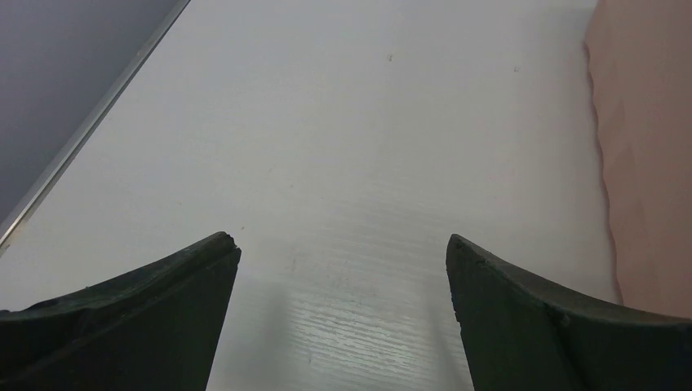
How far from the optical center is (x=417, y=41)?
27.1cm

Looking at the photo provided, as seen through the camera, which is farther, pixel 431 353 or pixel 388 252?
pixel 388 252

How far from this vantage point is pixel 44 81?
0.260 meters

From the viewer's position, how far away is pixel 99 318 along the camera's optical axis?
65mm

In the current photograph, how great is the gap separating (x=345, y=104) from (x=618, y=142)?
6.37 inches

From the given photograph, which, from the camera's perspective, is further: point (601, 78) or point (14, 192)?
point (14, 192)

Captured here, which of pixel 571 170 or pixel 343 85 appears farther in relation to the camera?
pixel 343 85

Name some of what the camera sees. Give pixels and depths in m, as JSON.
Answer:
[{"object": "bin", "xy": [652, 163], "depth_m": 0.155}]

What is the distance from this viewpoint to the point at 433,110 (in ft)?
0.775

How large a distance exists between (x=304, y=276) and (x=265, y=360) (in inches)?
1.74

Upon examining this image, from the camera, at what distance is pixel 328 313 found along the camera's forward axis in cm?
17.8

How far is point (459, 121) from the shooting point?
23.0cm

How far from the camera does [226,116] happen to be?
24.6cm

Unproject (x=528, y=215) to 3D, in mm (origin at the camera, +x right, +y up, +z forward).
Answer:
(98, -9, 196)

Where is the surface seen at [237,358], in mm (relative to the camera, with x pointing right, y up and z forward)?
(-55, -76, 170)

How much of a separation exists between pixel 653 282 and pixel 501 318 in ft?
0.317

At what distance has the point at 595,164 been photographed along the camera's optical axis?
20.8cm

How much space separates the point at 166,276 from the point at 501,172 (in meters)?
0.185
